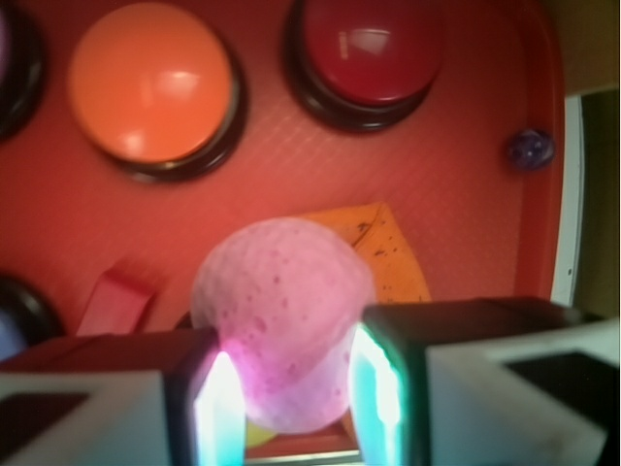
depth at the surface at x=276, y=132:
0.172 m
viewer distance to the surface at x=441, y=216:
0.193 m
distance from the surface at x=338, y=118 to the surface at x=331, y=209:
0.049 m
distance from camera to the surface at x=524, y=99:
0.190 m
camera depth of the surface at x=338, y=118:
0.165 m
